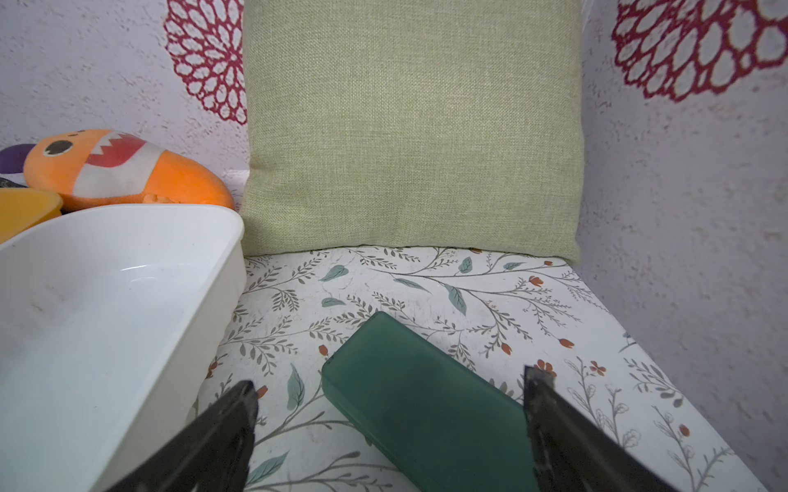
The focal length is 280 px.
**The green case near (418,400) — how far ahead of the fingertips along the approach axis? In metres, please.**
approximately 0.057m

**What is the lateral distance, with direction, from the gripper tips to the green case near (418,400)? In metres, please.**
right by 0.017m

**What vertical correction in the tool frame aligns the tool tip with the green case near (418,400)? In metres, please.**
down by 0.082m

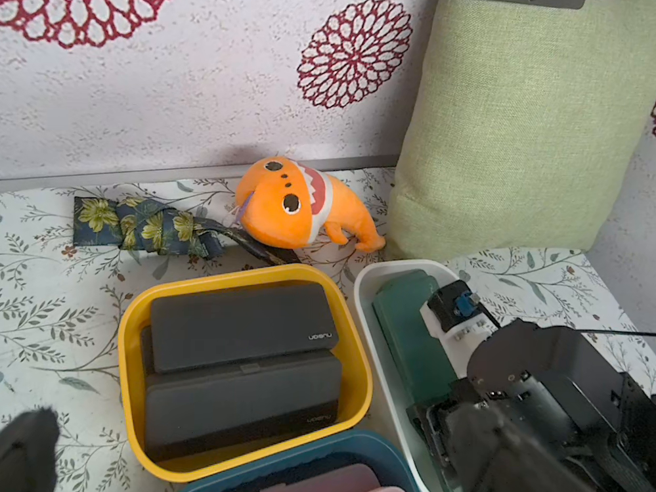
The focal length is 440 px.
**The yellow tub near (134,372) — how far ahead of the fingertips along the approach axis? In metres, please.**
approximately 0.223m

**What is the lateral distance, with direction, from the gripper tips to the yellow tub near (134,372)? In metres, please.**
left by 0.122m

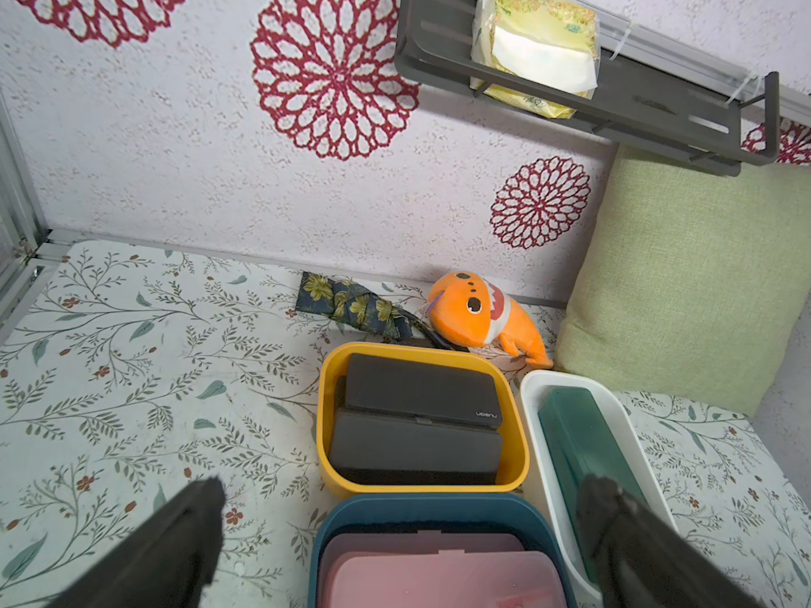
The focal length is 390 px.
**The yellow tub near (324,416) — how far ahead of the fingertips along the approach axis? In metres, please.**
approximately 0.255m

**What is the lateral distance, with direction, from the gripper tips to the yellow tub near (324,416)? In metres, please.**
left by 0.095m

